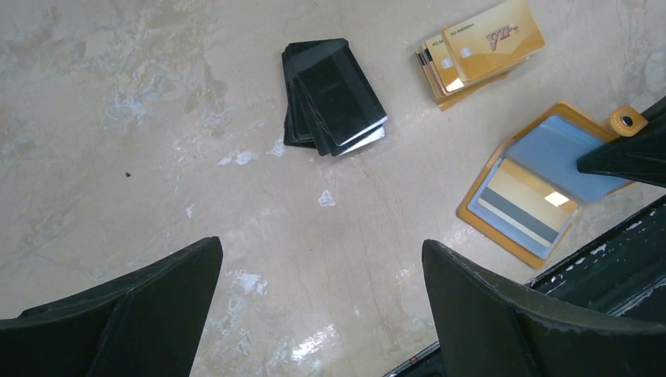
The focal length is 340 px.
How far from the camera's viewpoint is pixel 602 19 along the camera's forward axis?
0.35 m

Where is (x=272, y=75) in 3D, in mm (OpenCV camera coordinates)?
(-66, -115, 336)

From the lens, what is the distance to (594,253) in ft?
1.12

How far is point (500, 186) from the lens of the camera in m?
0.34

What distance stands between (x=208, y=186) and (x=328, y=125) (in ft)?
0.44

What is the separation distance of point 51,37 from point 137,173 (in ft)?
0.52

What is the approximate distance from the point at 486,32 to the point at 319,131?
0.605 feet

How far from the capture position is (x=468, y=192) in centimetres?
34.1

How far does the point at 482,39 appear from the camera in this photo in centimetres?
31.5

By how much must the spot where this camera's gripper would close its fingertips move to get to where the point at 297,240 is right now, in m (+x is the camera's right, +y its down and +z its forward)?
(-0.032, 0.024, 0.184)

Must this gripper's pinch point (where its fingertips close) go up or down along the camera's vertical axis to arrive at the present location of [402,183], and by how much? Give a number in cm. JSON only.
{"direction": "up", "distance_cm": 3.2}

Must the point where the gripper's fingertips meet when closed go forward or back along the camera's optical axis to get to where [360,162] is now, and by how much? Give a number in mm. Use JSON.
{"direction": "forward", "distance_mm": 189}

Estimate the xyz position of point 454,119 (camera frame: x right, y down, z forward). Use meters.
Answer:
(0.118, -0.073, 0.343)

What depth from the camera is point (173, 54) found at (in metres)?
0.33

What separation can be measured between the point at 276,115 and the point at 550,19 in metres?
0.30

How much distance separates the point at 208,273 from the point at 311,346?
23.2 cm

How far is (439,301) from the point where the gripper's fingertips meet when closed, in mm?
54

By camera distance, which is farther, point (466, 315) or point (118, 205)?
point (118, 205)

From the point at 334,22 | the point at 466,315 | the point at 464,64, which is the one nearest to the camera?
the point at 466,315

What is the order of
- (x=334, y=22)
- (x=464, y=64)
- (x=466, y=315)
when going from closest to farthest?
(x=466, y=315) < (x=464, y=64) < (x=334, y=22)

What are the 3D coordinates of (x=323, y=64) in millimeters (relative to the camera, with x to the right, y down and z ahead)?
(-13, -115, 305)

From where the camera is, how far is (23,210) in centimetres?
32.1

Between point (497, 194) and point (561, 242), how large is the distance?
88 mm

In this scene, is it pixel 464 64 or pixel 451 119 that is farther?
pixel 451 119

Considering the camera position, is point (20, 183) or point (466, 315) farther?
point (20, 183)

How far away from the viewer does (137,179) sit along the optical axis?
32.7cm

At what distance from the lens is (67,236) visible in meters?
0.32
